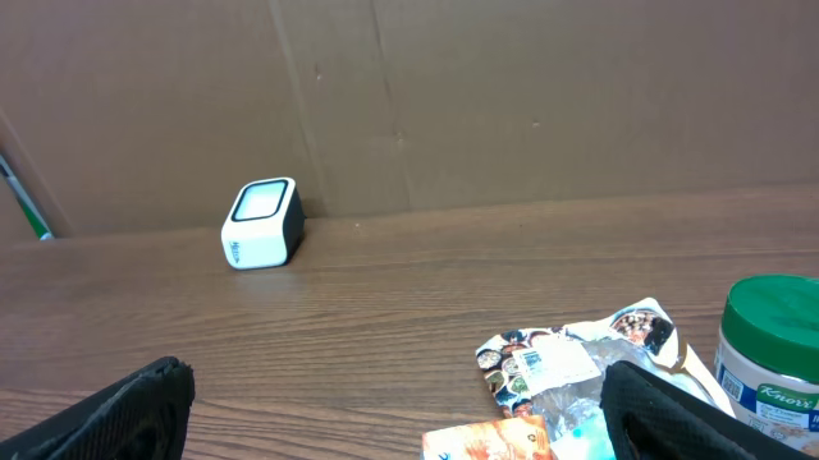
[request] Of the white barcode scanner and the green-lidded jar, is the green-lidded jar the one that isn't nearer the camera?
1: no
2: yes
[reply] 1
[request] Turn the picture a full 360 degrees. Is the green-lidded jar now to the left or right of the white barcode scanner?
1: right
2: left
[reply] 1
[request] If the white barcode scanner were pulled directly toward the green-lidded jar, would it move to the right or left in the image?
1: left
2: right
[reply] 2
[request] Moving at the same steady speed straight from the camera, which could the gripper reach first, the green-lidded jar or the white barcode scanner?
1: the white barcode scanner
2: the green-lidded jar
[reply] 2
